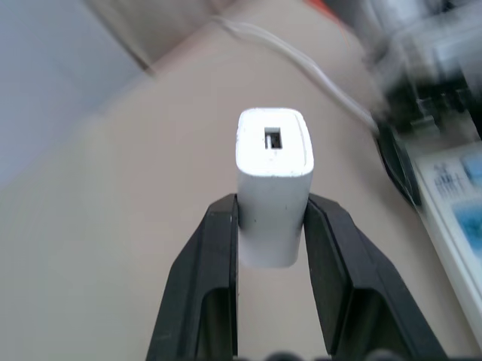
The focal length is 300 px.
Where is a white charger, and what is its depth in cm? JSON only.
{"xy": [275, 162], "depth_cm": 8.6}
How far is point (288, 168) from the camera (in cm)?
8.3
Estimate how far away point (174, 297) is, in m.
0.062
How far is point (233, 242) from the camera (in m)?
0.072
